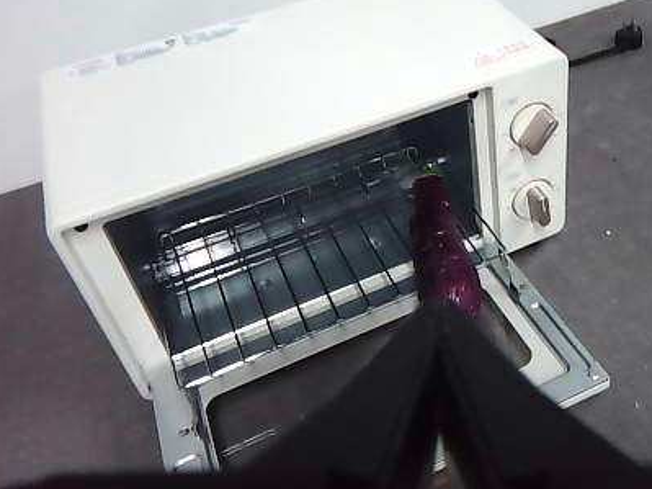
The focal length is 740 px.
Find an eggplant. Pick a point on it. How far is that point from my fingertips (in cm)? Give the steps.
Where the fingertips would meet: pixel (443, 354), depth ≈ 12.3 cm
Eggplant: pixel (455, 285), depth ≈ 50.0 cm
Forward = object depth − fingertip depth = 50.0 − 12.3 = 37.7 cm
Right of the fingertips ≈ 1.1 cm
Down from the fingertips ≈ 4.4 cm
Straight-line distance = √(forward² + right² + down²) = √(37.7² + 1.1² + 4.4²) = 38.0 cm
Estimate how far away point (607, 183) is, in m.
0.730
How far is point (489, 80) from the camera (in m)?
0.518
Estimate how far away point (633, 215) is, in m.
0.693
